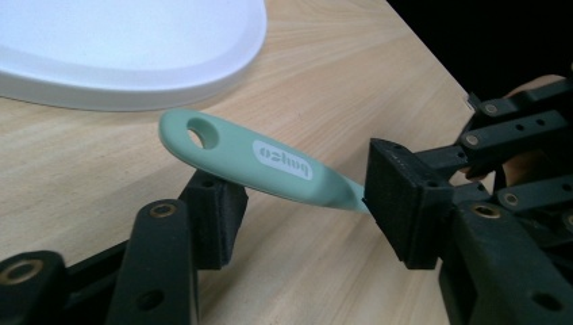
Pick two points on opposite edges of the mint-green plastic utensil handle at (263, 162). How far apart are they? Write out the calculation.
True size ≈ 1.6 cm
Opposite edges: (254, 189), (273, 139)
Size in pixels = √((273 − 254)² + (189 − 139)²) = 53 px
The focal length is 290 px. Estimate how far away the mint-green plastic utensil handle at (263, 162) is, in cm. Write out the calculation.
Depth = focal length × true size ÷ size in pixels = 290 × 1.6 ÷ 53 = 8.8 cm
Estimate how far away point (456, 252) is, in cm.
7.2
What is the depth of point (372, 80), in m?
0.264
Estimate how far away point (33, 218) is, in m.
0.087
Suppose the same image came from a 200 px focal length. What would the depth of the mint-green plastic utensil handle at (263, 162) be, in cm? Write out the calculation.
Depth = focal length × true size ÷ size in pixels = 200 × 1.6 ÷ 53 = 6.0 cm
